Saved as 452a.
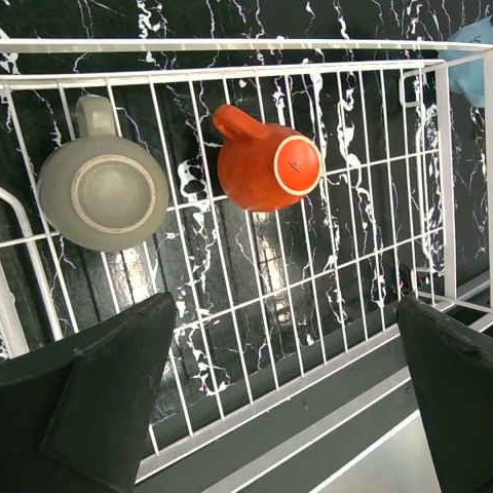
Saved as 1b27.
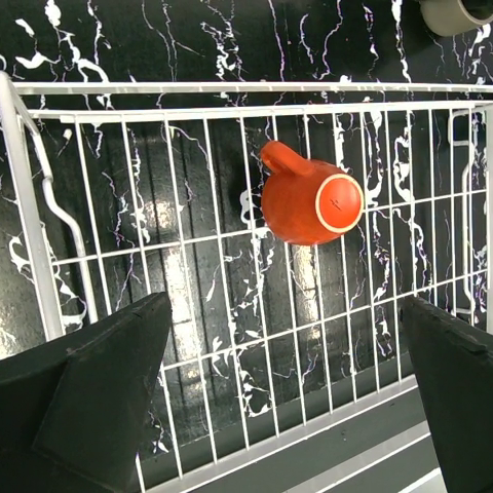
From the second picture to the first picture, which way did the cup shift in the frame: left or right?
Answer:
left
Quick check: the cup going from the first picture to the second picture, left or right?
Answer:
right
